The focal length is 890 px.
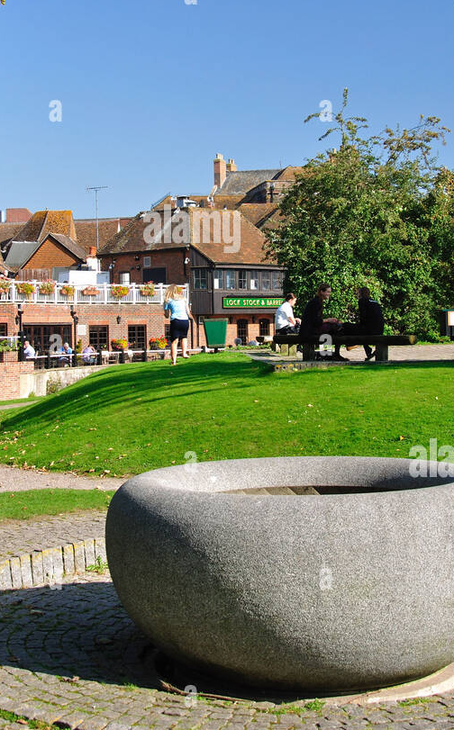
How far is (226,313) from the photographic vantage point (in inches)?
2651

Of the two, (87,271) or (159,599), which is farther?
(87,271)

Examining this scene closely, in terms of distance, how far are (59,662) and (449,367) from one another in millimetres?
12204

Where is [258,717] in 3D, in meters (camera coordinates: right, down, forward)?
(0.18, 2.04, 5.44)

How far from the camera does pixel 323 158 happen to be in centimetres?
4045

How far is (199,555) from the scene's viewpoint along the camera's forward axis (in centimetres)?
551

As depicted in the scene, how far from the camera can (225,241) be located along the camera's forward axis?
6972 centimetres

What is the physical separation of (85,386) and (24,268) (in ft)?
188

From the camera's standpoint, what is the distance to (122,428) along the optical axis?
16196 millimetres

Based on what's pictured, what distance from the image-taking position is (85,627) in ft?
23.7

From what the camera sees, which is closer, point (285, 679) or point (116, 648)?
point (285, 679)

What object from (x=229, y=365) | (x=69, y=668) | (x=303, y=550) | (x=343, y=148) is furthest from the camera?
(x=343, y=148)

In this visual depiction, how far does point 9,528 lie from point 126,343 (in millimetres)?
44729

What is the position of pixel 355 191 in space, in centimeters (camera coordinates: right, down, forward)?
(560, -758, 3832)

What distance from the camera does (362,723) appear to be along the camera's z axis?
5293 millimetres

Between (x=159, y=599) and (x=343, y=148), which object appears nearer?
(x=159, y=599)

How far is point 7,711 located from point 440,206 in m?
36.6

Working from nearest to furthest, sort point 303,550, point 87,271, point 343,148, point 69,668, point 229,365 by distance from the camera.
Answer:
point 303,550 < point 69,668 < point 229,365 < point 343,148 < point 87,271

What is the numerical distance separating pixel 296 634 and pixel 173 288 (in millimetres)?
56431

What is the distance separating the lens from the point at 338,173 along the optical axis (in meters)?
38.9

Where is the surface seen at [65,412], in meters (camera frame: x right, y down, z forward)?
(-3.52, 1.02, 19.36)

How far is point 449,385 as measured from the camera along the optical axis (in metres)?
15.4

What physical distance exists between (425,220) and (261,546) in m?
35.8
